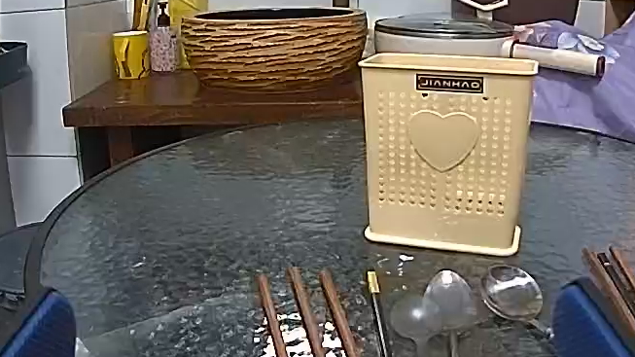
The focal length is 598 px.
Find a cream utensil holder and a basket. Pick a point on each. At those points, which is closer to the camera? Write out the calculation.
Cream utensil holder: at (447, 152), depth ≈ 47.6 cm
Basket: at (274, 43), depth ≈ 108.9 cm
Depths: 47.6 < 108.9
Closer to the camera: cream utensil holder
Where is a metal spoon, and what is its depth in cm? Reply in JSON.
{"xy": [451, 349], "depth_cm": 35.5}
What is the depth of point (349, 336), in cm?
37.8
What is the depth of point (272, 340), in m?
0.374
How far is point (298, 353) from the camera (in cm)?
36.1
